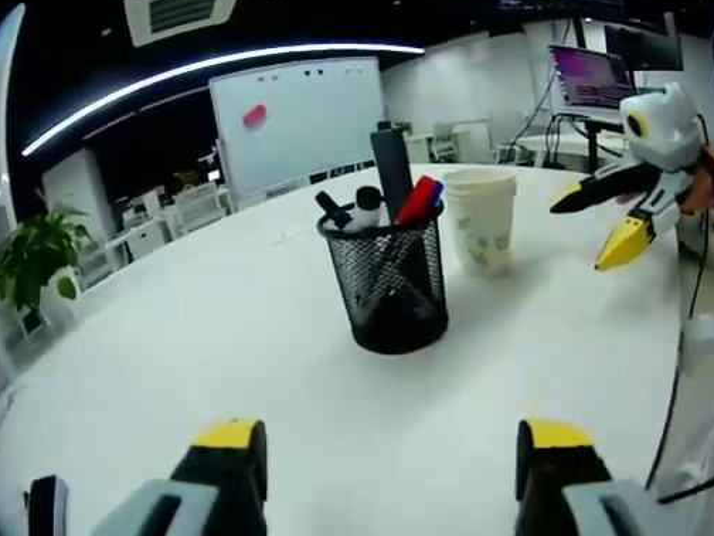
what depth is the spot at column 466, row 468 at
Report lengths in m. 0.117
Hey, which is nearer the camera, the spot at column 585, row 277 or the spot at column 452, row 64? spot at column 585, row 277
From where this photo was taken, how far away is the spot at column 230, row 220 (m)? 0.948
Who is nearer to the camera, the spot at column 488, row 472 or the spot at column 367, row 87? spot at column 488, row 472
